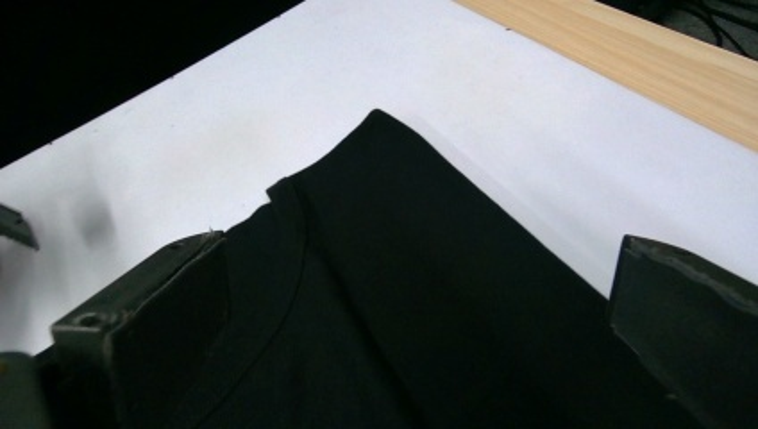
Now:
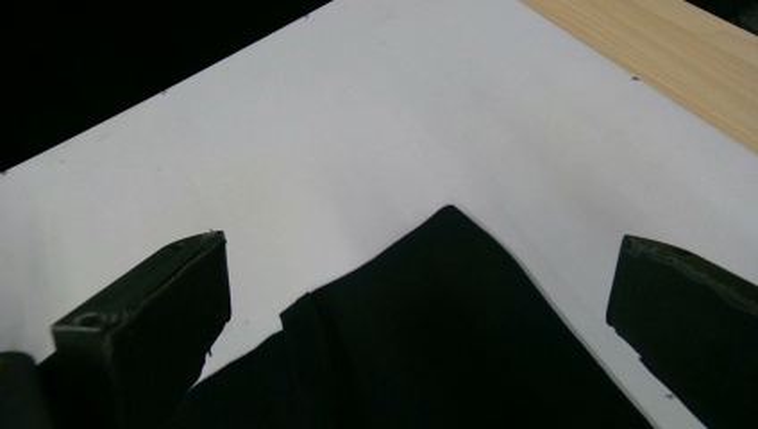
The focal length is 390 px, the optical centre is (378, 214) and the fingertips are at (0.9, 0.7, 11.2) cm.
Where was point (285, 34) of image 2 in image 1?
[261, 29]
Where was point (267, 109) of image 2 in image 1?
[250, 78]
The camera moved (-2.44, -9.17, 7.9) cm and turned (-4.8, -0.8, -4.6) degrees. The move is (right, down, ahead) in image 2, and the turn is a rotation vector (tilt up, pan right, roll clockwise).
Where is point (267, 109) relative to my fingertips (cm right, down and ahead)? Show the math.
In image 1: (250, 78)
Lens distortion: small
With the camera's turn undone = (250, 78) rotated by (4.8, 0.8, 4.6) degrees = (265, 31)
Parallax in y = 31 - 109 = -78 px
Pixels from centre = 31 - 214 = -183 px
Depth = (focal length * move down - pixels from centre * move ahead) / parallax = (390 * (-9.17) - (-183) * 7.9) / (-78) = (-3576.3 - (-1445.7)) / (-78) = -2130.6 / (-78) = 27.3 cm
Right of the camera = (x - centre x) * depth / focal length = (267 - 378) * 27.3 / 390 = -7.8 cm
Down from the camera = (y - centre y) * depth / focal length = (109 - 214) * 27.3 / 390 = -7.3 cm
Offset = (right, down, depth) - fingertips = (-7.8, -7.3, 27.3) - (0.9, 0.7, 11.2) = (-8.7, -8.0, 16.1) cm
Would the fingertips close on that exact spot? no
